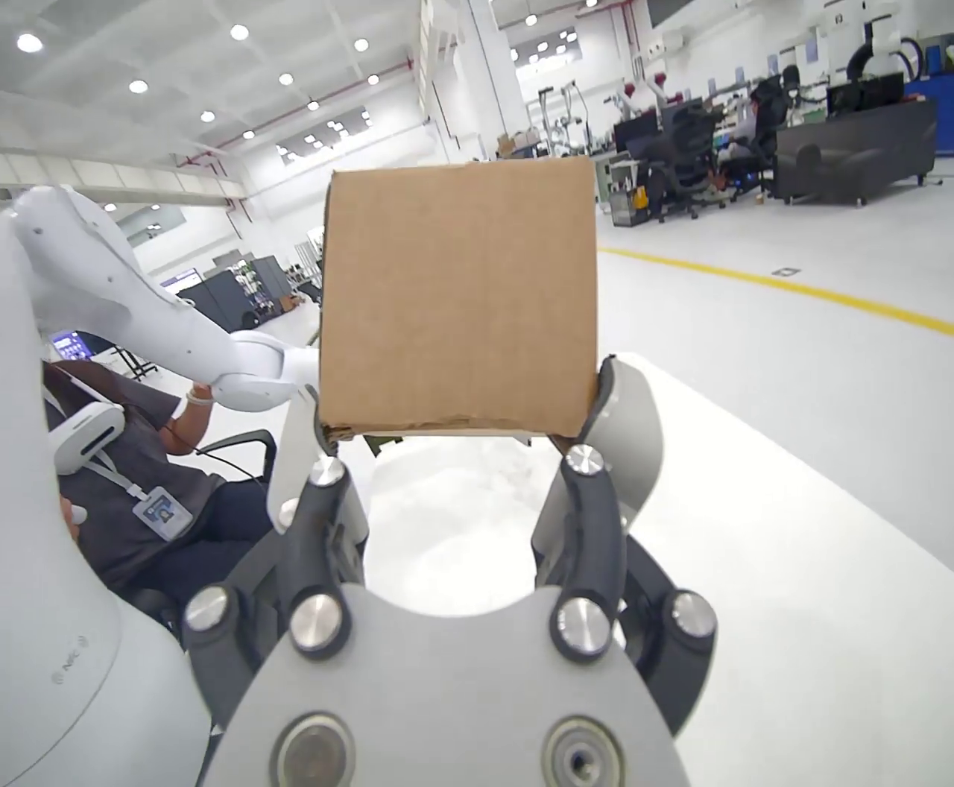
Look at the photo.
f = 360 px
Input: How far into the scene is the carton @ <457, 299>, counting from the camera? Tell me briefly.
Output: Measured from the camera, the carton @ <457, 299> is 102 mm away.
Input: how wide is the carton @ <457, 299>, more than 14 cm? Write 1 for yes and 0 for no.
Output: 0
